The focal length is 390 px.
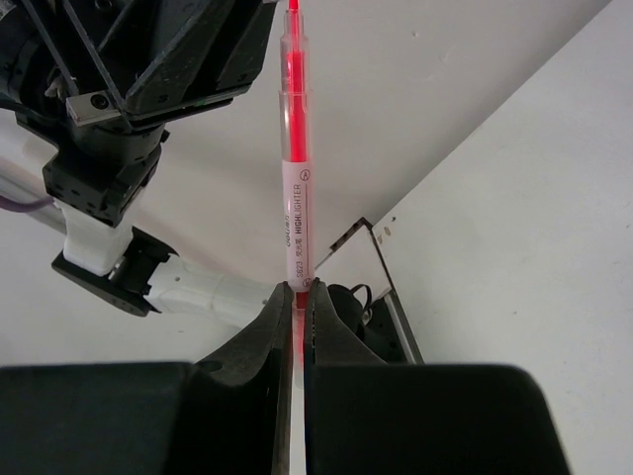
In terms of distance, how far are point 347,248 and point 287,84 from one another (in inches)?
24.78

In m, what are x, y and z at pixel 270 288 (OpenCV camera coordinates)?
(-0.056, 0.057, 0.461)

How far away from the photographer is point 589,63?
507mm

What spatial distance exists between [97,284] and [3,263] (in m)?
0.411

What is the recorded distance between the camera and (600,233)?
368 mm

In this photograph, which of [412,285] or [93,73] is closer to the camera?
[93,73]

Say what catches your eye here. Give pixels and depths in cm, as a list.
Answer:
- pink highlighter (295, 198): 12.4 cm

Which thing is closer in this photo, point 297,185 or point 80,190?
point 297,185

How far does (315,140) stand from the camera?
2.164 ft

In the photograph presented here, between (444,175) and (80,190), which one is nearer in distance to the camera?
(80,190)

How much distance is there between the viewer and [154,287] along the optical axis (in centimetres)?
47.8

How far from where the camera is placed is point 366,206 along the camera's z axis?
73.2 cm

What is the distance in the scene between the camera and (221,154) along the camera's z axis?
0.652m

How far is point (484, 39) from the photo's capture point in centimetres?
58.8

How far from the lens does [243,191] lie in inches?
27.32

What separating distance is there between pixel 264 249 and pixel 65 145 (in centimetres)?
51.8

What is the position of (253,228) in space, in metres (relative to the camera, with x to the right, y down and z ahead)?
(-0.122, -0.023, 0.737)

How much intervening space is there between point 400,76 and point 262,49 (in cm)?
52.2
